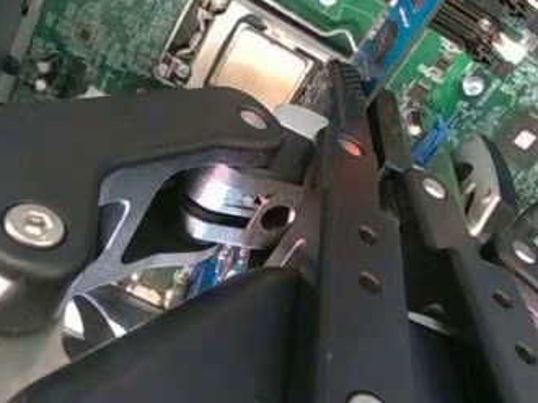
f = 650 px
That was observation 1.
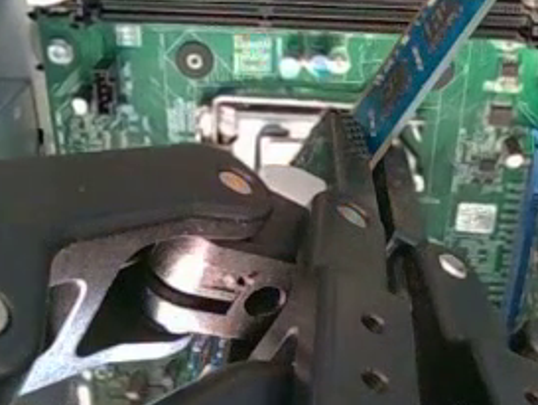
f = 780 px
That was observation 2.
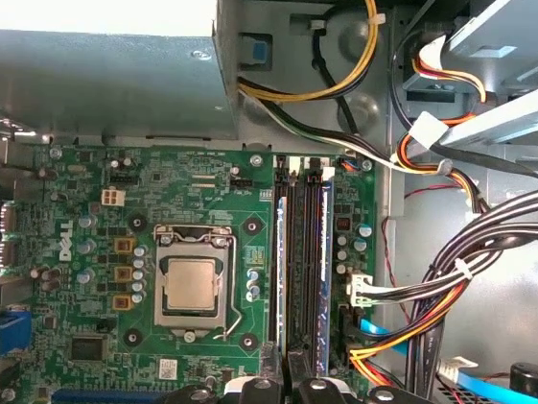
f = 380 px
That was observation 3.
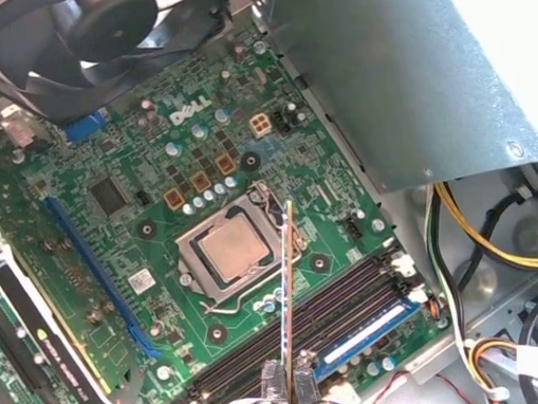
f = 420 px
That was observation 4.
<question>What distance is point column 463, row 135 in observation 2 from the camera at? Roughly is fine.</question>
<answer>approx. 25 centimetres</answer>
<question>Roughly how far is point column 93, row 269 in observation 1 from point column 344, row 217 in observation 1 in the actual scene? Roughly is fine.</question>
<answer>approx. 4 centimetres</answer>
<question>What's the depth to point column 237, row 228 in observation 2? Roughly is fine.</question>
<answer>approx. 12 centimetres</answer>
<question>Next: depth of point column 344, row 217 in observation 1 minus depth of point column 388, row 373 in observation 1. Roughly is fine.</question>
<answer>approx. 3 centimetres</answer>
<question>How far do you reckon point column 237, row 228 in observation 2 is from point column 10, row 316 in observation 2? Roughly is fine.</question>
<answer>approx. 4 centimetres</answer>
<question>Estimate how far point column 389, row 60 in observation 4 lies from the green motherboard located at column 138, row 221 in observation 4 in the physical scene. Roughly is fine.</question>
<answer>approx. 16 centimetres</answer>
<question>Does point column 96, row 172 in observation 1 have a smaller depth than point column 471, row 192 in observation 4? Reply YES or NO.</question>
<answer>YES</answer>
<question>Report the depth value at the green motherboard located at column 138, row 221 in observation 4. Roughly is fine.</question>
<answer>approx. 25 centimetres</answer>
